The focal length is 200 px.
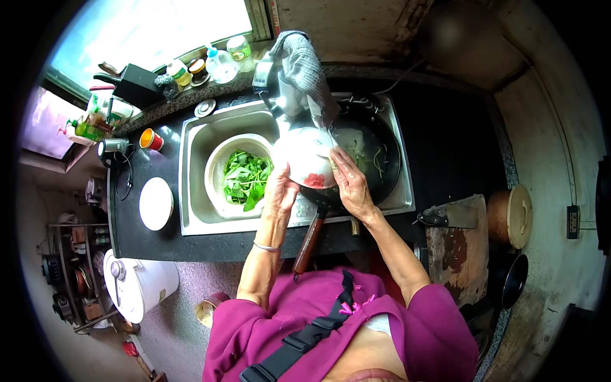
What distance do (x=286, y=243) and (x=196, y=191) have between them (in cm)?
38.4

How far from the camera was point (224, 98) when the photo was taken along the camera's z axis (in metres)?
0.57

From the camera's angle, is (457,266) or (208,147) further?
(208,147)

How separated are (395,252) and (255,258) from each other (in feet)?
0.91

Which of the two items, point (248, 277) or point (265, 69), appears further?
point (265, 69)

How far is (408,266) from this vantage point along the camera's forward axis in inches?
13.70

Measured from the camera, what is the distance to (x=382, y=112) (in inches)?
22.59

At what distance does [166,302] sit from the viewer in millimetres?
1249

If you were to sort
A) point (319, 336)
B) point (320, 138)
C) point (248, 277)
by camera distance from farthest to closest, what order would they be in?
point (320, 138), point (248, 277), point (319, 336)

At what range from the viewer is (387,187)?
0.57 m

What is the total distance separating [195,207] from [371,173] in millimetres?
619

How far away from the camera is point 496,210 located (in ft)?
1.53

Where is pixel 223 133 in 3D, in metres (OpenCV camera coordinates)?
(-0.338, -0.258, 0.630)

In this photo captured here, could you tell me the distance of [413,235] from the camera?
55.8 cm

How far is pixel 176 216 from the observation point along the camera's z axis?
534 millimetres

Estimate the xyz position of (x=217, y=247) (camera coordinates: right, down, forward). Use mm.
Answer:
(-301, 136, 537)

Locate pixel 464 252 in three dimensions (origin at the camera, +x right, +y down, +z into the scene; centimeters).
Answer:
(51.8, 17.0, 51.3)

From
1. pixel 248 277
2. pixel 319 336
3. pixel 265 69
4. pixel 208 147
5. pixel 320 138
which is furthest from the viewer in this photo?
pixel 208 147

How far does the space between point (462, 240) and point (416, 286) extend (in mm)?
349

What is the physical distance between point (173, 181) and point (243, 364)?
0.62 meters

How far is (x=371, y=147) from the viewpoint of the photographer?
2.032 feet

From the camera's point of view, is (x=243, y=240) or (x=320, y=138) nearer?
(x=320, y=138)

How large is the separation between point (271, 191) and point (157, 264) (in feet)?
4.79
